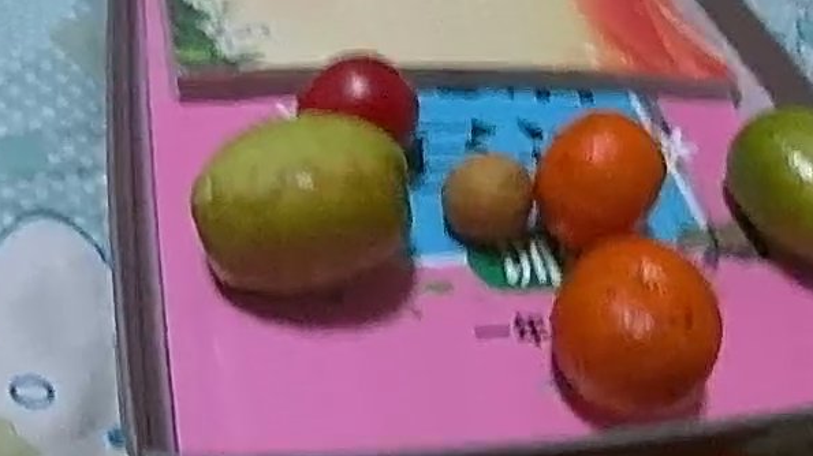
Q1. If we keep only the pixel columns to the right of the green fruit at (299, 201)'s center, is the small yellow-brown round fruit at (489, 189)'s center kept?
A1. yes

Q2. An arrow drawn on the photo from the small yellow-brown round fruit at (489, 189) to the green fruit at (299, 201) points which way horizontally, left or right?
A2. left

